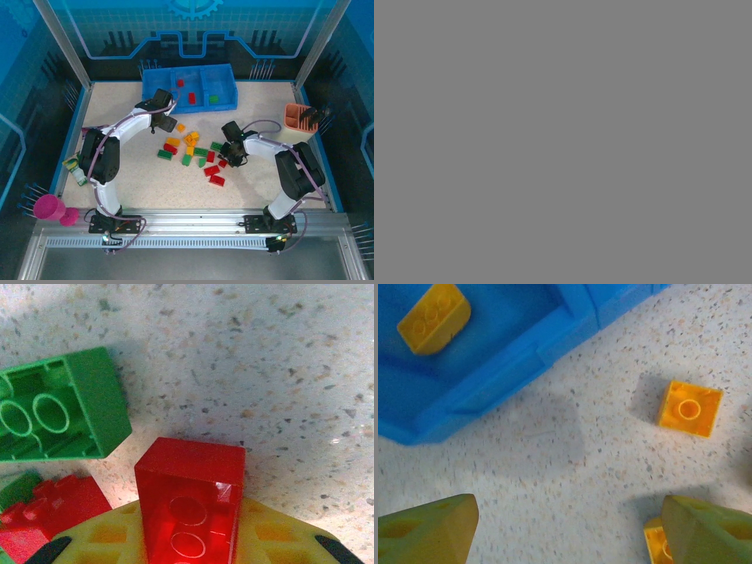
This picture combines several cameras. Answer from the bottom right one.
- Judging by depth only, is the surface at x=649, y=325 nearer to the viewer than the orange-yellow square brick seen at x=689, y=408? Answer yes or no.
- no
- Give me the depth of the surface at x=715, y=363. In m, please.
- around 0.161 meters
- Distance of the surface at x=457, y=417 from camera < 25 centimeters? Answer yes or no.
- yes
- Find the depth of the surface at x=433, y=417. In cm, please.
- around 15.1 centimeters
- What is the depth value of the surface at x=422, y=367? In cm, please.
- around 19.8 centimeters
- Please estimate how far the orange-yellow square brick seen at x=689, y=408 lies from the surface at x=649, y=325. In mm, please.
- around 72 millimeters
